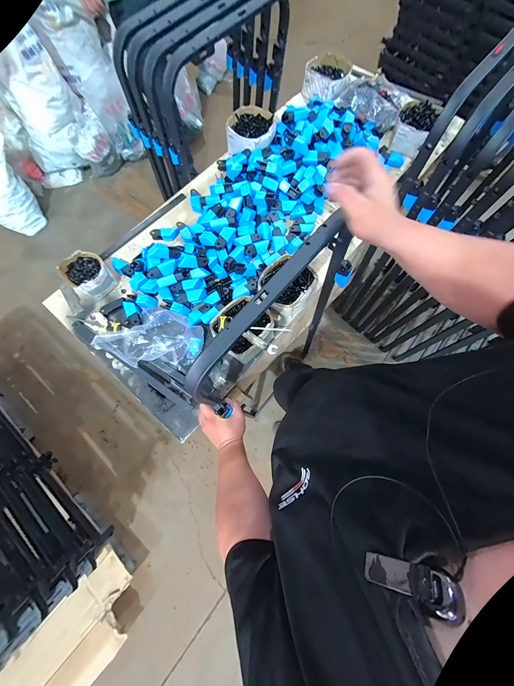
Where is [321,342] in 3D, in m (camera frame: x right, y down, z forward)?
(0.388, -0.003, 1.446)

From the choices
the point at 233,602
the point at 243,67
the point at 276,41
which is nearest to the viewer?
the point at 233,602

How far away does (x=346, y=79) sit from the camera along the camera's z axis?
3.335ft

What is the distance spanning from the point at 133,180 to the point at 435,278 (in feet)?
7.85

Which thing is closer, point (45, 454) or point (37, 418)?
point (45, 454)

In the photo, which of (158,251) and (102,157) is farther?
(102,157)

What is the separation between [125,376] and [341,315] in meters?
1.24

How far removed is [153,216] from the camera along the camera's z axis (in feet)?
2.72

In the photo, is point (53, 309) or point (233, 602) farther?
point (53, 309)

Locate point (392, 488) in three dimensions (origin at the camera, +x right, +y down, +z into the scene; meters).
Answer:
(0.119, 0.127, 0.212)

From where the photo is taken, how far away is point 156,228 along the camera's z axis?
31.99 inches

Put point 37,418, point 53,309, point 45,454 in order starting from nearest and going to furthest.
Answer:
point 53,309 → point 45,454 → point 37,418

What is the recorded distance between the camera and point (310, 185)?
78.3 centimetres

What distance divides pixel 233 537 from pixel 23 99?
2.74 m

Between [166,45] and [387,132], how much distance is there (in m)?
0.81

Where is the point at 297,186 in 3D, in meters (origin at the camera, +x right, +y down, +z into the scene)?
(0.135, -0.516, 0.798)

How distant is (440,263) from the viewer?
349 millimetres

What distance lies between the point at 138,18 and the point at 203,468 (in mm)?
1682

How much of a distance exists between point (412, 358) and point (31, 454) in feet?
6.51

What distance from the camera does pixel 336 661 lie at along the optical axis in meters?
0.17

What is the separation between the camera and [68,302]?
74.8 cm

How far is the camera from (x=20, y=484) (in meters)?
1.01

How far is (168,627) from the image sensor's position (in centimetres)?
117.6
